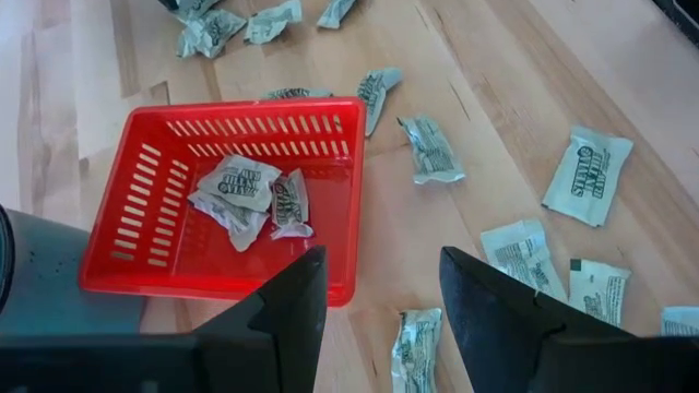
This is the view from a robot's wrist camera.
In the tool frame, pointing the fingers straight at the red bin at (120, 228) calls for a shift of 14.9 centimeters to the left and 3.2 centimeters down.
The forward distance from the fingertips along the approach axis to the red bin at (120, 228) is 9.3 centimeters.
